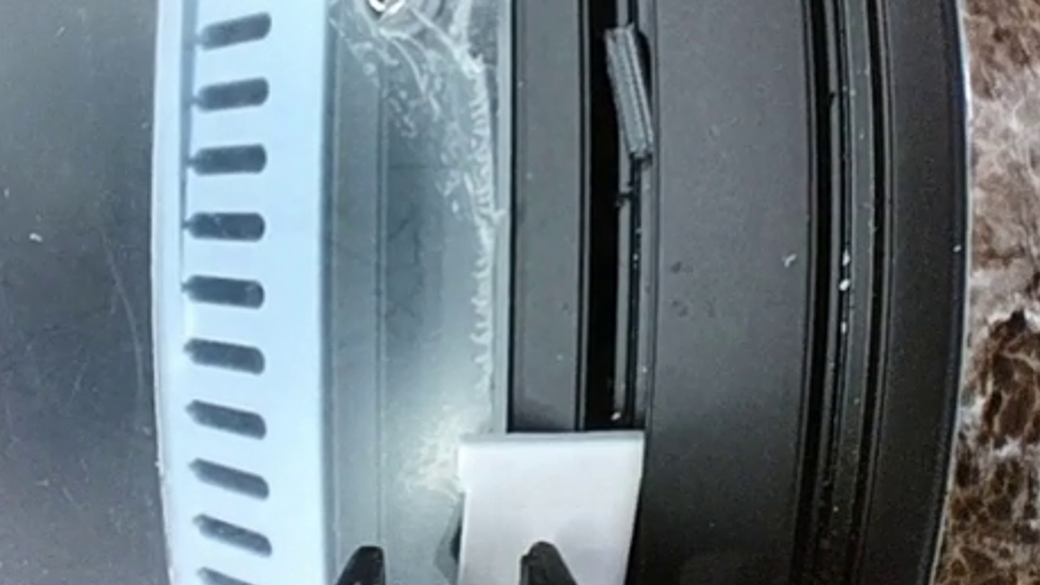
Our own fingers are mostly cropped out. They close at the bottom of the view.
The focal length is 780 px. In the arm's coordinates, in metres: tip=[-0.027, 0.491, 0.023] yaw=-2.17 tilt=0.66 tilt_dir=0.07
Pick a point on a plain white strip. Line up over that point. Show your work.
Plain white strip: at (574, 488)
Going straight down, the gripper lands at: (478, 555)
Gap right in the image ≈ 0.014 m
Gap up in the image ≈ 0.012 m
Image right, in the arm's axes = (cos(yaw), sin(yaw)) = (cos(-2.17), sin(-2.17)) = (-0.564, -0.826)
Image up, in the arm's axes = (-sin(yaw), cos(yaw)) = (0.826, -0.564)
Move = gap right × image right + gap up × image up = 0.014 × (-0.564, -0.826) + 0.012 × (0.826, -0.564) = (0.002, -0.018) m
New position = tip + move = (-0.027, 0.491) + (0.002, -0.018) = (-0.025, 0.473) m
Length of the move = √(0.002² + (-0.018)²) = 0.018 m
Lined up before moving (within 0.02 m)? 0.018 < 0.02, so yes
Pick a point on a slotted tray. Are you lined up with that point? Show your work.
Slotted tray: at (234, 159)
Going straight down, the gripper lands at: (478, 555)
Gap right in the image ≈ -0.044 m
Gap up in the image ≈ 0.057 m
Image right, in the arm's axes = (cos(yaw), sin(yaw)) = (cos(-2.17), sin(-2.17)) = (-0.564, -0.826)
Image up, in the arm's axes = (-sin(yaw), cos(yaw)) = (0.826, -0.564)
Move = gap right × image right + gap up × image up = -0.044 × (-0.564, -0.826) + 0.057 × (0.826, -0.564) = (0.072, 0.004) m
New position = tip + move = (-0.027, 0.491) + (0.072, 0.004) = (0.045, 0.495) m
Length of the move = √(0.072² + 0.004²) = 0.072 m
Lined up (within 0.02 m)? 0.072 ≥ 0.02, so no
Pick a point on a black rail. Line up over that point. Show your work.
Black rail: at (721, 207)
Going straight down, the gripper lands at: (478, 555)
Gap right in the image ≈ 0.032 m
Gap up in the image ≈ 0.049 m
Image right, in the arm's axes = (cos(yaw), sin(yaw)) = (cos(-2.17), sin(-2.17)) = (-0.564, -0.826)
Image up, in the arm's axes = (-sin(yaw), cos(yaw)) = (0.826, -0.564)
Move = gap right × image right + gap up × image up = 0.032 × (-0.564, -0.826) + 0.049 × (0.826, -0.564) = (0.022, -0.054) m
New position = tip + move = (-0.027, 0.491) + (0.022, -0.054) = (-0.005, 0.437) m
Length of the move = √(0.022² + (-0.054)²) = 0.058 m
Lined up before moving (within 0.02 m)? 0.058 ≥ 0.02, so no
